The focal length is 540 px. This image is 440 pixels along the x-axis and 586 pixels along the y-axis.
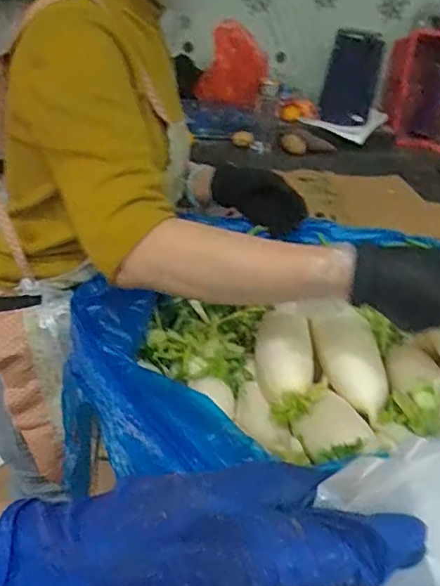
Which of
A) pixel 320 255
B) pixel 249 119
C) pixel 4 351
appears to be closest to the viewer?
pixel 320 255

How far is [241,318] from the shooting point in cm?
68.5

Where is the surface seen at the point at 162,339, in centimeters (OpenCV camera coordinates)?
(-6.9, 5.6, 64.9)

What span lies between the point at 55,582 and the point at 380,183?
4.026ft

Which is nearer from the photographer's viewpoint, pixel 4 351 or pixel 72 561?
pixel 72 561

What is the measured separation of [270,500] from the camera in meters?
0.193

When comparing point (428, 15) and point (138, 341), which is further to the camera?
point (428, 15)

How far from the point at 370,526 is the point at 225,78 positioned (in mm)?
1447

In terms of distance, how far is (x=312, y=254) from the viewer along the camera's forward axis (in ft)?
1.567

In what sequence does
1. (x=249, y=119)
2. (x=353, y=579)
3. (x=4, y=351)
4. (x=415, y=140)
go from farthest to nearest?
(x=415, y=140), (x=249, y=119), (x=4, y=351), (x=353, y=579)

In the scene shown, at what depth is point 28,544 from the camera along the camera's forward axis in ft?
0.635

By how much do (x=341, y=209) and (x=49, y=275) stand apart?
734 mm

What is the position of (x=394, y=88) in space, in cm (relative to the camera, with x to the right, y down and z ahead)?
(53.7, -62.8, 167.9)

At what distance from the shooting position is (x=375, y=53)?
1.549 meters

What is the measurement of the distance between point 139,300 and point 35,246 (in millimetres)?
182

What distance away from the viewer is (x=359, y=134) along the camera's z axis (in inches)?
61.73

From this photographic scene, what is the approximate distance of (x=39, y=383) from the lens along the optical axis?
779 millimetres

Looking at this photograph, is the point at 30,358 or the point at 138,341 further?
the point at 30,358

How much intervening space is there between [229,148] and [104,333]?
41.71 inches

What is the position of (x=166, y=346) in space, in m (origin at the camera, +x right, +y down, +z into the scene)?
(-0.063, 0.064, 0.647)

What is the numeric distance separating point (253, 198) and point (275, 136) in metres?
0.741

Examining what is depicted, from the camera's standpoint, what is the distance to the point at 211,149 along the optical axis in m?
1.541

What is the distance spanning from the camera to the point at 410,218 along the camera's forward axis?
1.219 metres
